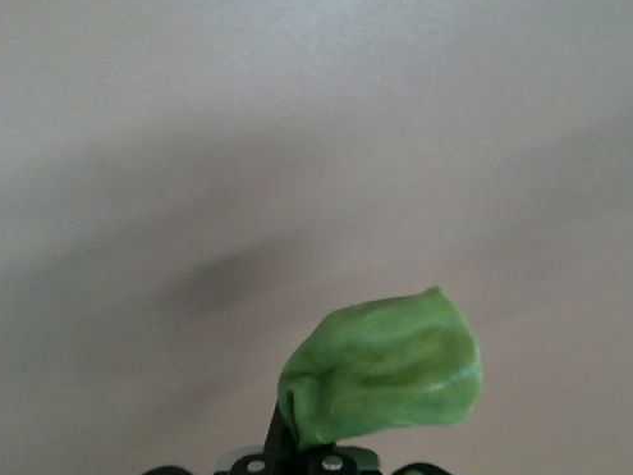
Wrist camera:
<question>I'd like the distance from the camera to the ruffled green lettuce at 385,369.</question>
<answer>Approximately 12.8cm.</answer>
<question>Which one is deeper in the image, the point at 432,274 or the point at 409,63?</question>
<answer>The point at 432,274.</answer>
<question>Please report the distance between the lens and the point at 565,255.</question>
<answer>Approximately 32.7cm.</answer>
<question>Please tell me the depth of the point at 342,26 as seen from the camera.</question>
<answer>Approximately 26.3cm.</answer>
<question>whats closer to the camera the point at 477,311 or the point at 206,224</question>
<answer>The point at 206,224.</answer>
<question>For this image, determine the depth of the point at 9,167.</question>
<answer>Approximately 26.7cm.</answer>
